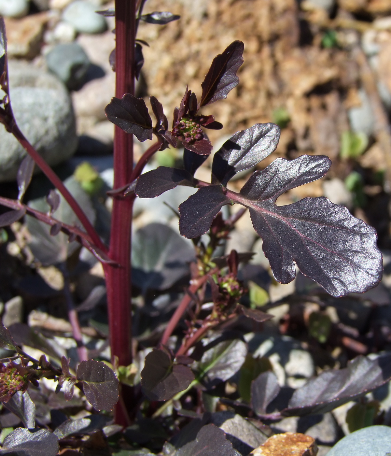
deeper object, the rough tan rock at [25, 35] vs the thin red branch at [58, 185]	The rough tan rock.
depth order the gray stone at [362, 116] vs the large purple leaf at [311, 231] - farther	The gray stone.
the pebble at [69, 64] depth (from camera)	38.6 centimeters.
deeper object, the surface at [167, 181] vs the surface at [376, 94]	The surface at [376, 94].
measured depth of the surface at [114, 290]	23.5 centimeters.
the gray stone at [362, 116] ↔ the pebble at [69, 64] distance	18.0 centimeters.
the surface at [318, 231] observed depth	19.6 centimeters.
